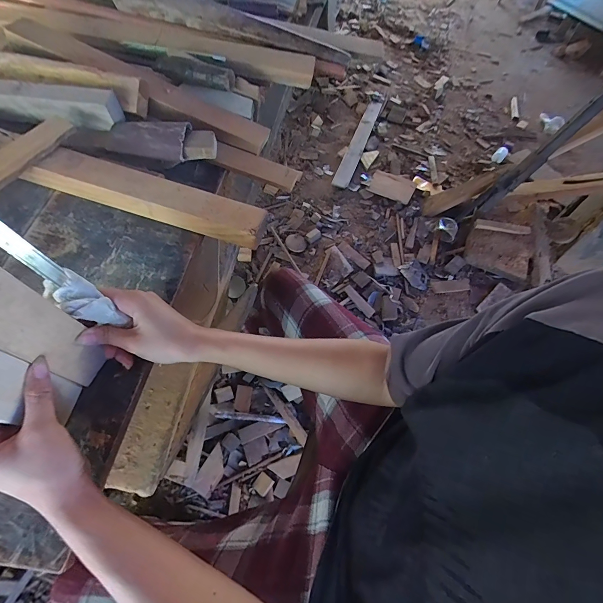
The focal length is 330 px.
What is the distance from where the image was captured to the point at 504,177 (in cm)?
115.5

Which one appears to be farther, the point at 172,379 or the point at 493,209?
the point at 493,209

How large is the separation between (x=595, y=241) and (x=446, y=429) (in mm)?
1401

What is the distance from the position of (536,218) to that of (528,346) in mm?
1425

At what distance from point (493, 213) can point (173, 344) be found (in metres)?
1.420

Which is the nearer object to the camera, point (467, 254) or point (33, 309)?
point (33, 309)

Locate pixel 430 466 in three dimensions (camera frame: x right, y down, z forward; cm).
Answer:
(10.2, 13.1, 26.2)

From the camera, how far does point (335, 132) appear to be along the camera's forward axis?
168.5 centimetres

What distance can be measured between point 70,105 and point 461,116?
6.644 ft

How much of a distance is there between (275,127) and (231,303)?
65.4cm

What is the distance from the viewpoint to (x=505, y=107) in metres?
1.998

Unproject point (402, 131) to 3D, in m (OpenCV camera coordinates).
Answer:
(0.526, -0.887, 1.725)

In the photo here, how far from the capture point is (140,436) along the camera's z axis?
16.84 inches

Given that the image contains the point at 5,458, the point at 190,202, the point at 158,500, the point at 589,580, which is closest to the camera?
the point at 589,580

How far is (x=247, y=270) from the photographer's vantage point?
129.3 centimetres

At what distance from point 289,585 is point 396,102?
6.766ft

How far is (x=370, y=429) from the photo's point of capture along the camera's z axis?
18.18 inches

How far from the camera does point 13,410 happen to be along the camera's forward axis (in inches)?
10.48

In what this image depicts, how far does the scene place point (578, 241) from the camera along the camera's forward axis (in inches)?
48.33

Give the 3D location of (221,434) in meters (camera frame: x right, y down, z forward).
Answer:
(-0.237, 0.394, 0.984)

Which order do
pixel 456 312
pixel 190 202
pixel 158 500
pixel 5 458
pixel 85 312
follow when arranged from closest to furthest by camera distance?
pixel 5 458
pixel 85 312
pixel 190 202
pixel 158 500
pixel 456 312

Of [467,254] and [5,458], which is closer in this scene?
[5,458]

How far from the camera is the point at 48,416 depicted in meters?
0.276
